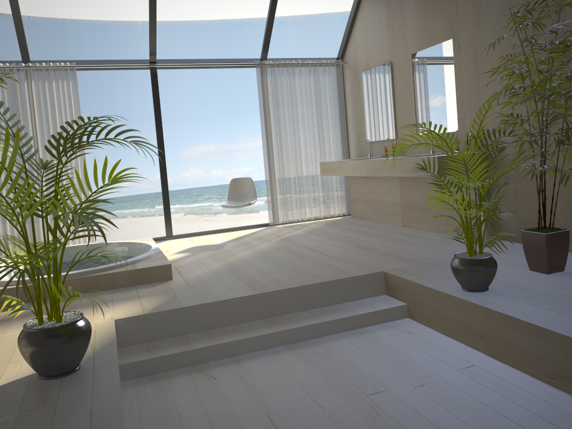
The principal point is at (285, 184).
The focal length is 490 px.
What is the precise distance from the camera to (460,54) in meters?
4.53

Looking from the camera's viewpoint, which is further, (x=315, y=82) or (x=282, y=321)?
(x=315, y=82)

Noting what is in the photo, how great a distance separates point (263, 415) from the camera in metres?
2.20

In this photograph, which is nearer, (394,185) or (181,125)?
(394,185)

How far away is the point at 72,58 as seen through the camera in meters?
14.8

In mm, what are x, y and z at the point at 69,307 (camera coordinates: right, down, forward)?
(-1432, 812, 3271)

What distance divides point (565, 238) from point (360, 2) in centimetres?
403

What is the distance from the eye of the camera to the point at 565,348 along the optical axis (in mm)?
2159

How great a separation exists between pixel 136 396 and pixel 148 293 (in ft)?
3.43

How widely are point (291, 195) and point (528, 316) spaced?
412 centimetres

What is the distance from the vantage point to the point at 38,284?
215 cm

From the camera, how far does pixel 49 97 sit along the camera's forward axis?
5.40 m

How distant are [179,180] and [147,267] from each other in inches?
495

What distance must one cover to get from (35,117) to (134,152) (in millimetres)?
10524

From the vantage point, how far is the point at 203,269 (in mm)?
4107

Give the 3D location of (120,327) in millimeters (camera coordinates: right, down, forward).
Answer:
(-977, 845, 2927)

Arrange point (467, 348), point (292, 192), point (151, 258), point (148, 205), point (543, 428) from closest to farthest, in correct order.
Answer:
point (543, 428), point (467, 348), point (151, 258), point (292, 192), point (148, 205)

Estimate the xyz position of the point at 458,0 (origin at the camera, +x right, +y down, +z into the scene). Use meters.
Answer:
(1.57, -1.67, 4.48)

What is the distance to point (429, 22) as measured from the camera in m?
4.89

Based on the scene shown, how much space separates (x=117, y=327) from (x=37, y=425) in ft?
3.86

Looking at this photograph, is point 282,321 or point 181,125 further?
point 181,125

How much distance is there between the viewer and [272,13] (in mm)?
5852

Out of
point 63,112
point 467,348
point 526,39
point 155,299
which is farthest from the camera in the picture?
point 63,112
